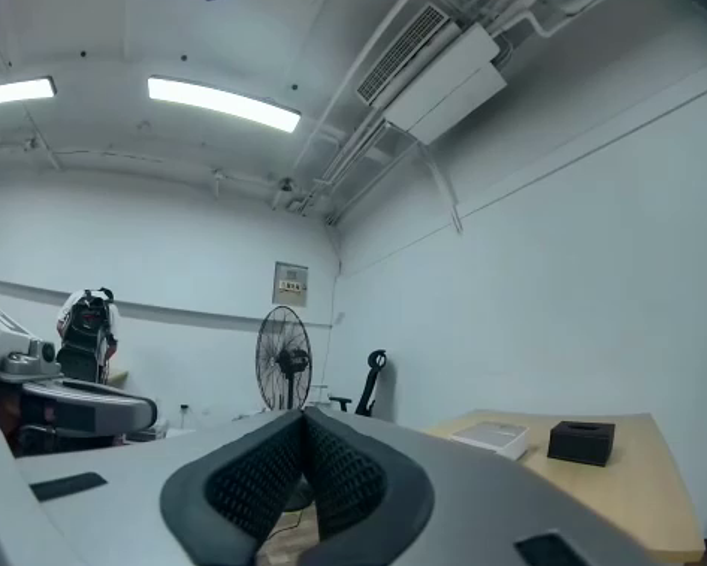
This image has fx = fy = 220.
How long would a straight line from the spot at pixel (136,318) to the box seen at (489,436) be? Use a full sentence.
The distance separating the spot at pixel (136,318) and the box seen at (489,436) is roughly 284 cm.
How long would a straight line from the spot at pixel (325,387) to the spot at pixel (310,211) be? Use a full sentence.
The distance separating the spot at pixel (325,387) and the spot at pixel (310,211) is roughly 240 cm.
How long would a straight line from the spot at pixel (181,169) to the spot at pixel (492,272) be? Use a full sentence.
The distance separating the spot at pixel (181,169) and the spot at pixel (492,272) is roughly 319 cm.
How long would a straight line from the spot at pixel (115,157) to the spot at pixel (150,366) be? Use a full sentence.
The distance separating the spot at pixel (115,157) and the spot at pixel (150,366) is roughly 245 cm.
